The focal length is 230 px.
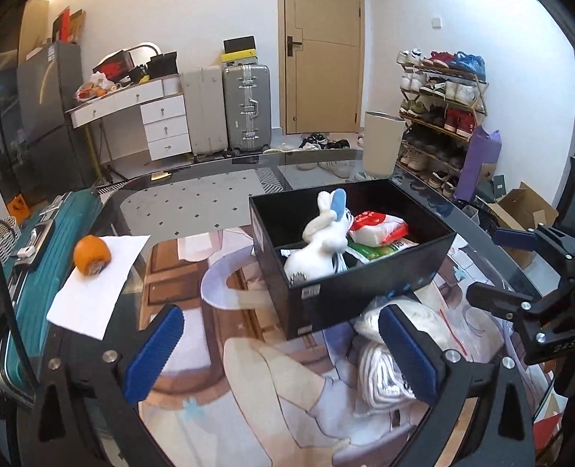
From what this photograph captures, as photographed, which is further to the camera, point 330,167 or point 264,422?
point 330,167

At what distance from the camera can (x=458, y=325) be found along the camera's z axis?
0.181m

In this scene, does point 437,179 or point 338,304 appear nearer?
point 338,304

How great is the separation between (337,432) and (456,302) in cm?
18.7

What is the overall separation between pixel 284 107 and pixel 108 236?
7.227 feet

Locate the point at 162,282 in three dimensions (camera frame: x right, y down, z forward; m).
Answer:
(-0.137, 0.054, 0.226)

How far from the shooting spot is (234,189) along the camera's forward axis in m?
0.403

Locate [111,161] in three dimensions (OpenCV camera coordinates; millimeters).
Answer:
(-1711, -723, 1734)

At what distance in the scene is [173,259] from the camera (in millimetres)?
256

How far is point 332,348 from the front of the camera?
0.578ft

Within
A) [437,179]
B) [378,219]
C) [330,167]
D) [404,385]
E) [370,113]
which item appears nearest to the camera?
[404,385]

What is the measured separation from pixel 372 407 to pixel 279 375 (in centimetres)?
7.6

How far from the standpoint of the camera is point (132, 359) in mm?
56

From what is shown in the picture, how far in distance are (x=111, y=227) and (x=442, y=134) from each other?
1909 mm

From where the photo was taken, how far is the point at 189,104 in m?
1.415

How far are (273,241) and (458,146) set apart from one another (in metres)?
1.684

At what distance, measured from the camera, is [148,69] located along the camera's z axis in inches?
46.84

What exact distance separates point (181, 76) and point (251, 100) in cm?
56.3

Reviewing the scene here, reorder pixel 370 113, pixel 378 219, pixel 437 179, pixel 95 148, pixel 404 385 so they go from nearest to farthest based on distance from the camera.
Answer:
pixel 404 385 < pixel 378 219 < pixel 370 113 < pixel 437 179 < pixel 95 148

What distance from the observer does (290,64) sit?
5.923 feet

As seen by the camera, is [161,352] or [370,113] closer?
[161,352]

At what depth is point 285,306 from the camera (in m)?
0.158

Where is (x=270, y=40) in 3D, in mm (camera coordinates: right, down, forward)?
(-141, -1774, 1606)
